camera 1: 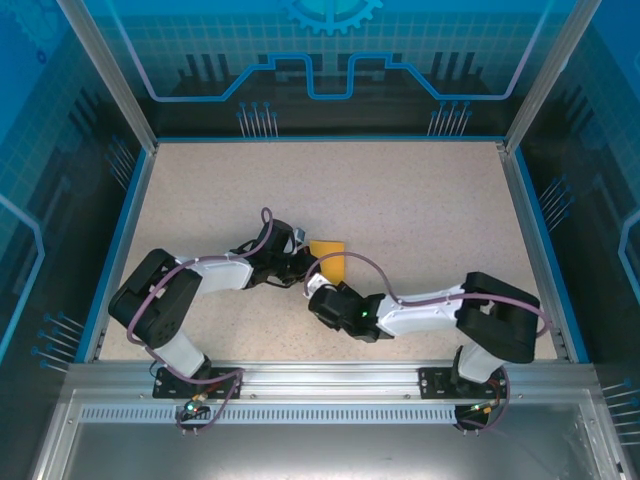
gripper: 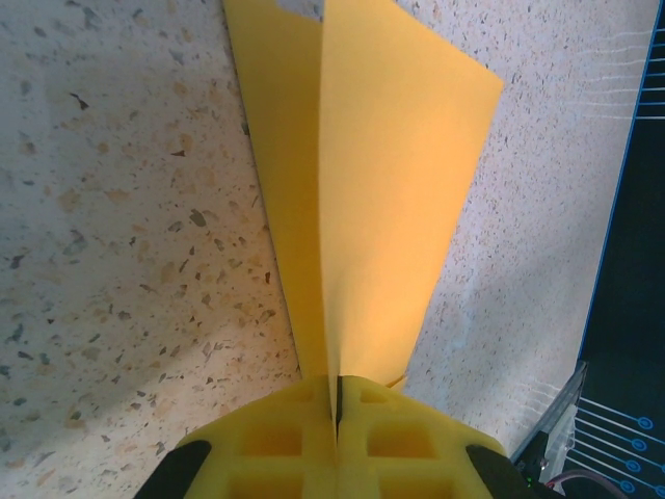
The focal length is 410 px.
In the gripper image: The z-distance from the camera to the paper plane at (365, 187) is 139 mm.
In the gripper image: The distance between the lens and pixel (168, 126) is 90 mm.
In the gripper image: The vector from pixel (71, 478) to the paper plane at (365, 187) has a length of 112 mm.
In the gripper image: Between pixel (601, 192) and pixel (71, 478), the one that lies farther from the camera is pixel (601, 192).
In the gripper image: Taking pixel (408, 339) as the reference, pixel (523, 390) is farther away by 188 mm.
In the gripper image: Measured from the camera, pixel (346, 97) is 121 mm away.
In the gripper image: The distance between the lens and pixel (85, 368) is 88 mm.
